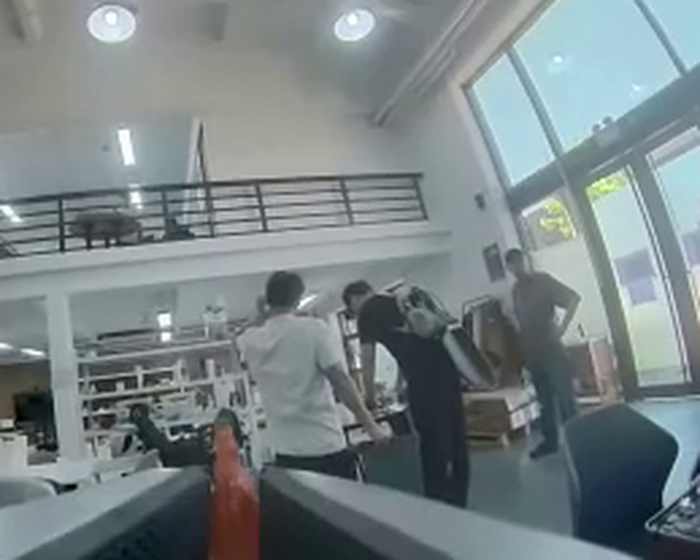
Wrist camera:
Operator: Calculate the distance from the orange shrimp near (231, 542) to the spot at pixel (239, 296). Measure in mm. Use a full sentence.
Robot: As the crow flies, the orange shrimp near (231, 542) to the spot at pixel (239, 296) is 5431mm.
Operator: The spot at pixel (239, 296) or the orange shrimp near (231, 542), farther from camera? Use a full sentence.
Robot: Of the two, the spot at pixel (239, 296) and the orange shrimp near (231, 542), the farther is the spot at pixel (239, 296).
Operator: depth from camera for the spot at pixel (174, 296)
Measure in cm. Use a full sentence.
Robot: In this image, the depth of the spot at pixel (174, 296) is roughly 497.2cm.
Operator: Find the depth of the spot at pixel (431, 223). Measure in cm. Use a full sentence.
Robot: The camera is separated from the spot at pixel (431, 223) by 627.3cm.
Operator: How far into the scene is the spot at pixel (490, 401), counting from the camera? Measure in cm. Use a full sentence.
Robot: In camera coordinates, the spot at pixel (490, 401) has a depth of 404.3cm.
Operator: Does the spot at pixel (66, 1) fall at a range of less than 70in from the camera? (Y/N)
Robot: N
